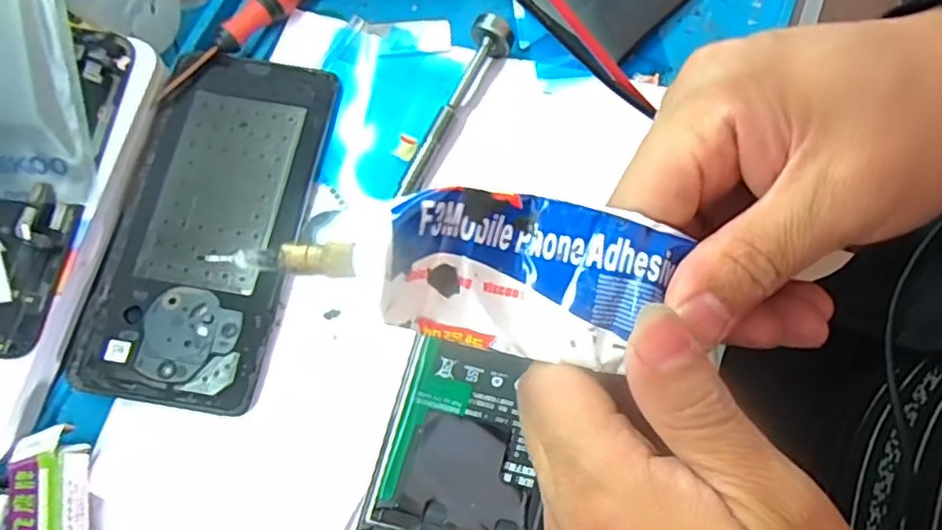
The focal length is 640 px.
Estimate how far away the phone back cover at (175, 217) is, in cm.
27.4
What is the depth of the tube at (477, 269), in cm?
17.5
